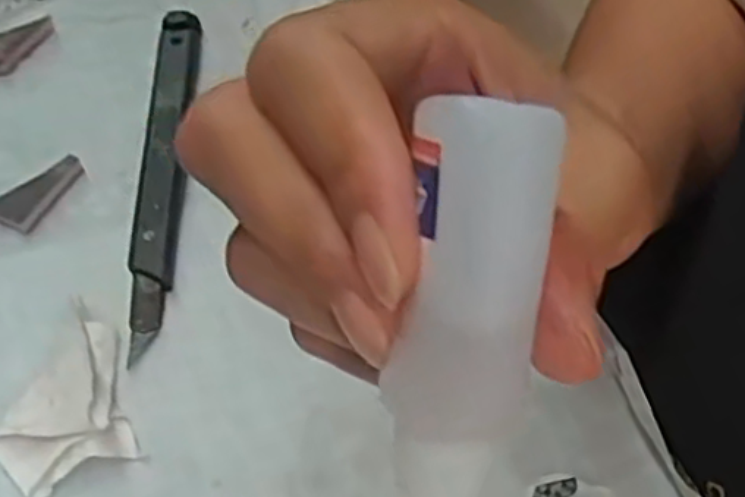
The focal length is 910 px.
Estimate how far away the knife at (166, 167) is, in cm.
32.1
